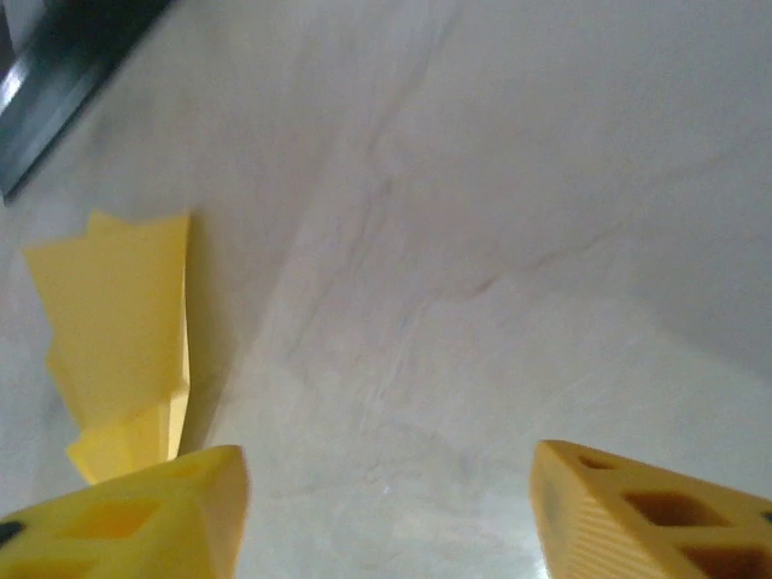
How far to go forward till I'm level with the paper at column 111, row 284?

13.1cm

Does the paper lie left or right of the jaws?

left

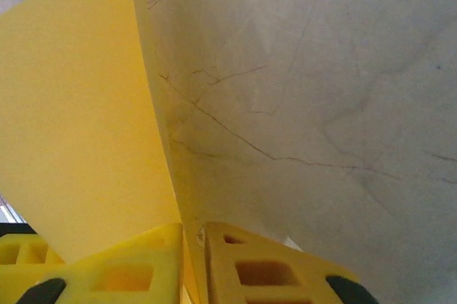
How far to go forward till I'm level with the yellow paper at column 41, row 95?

2.8cm

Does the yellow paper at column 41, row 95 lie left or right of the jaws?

left

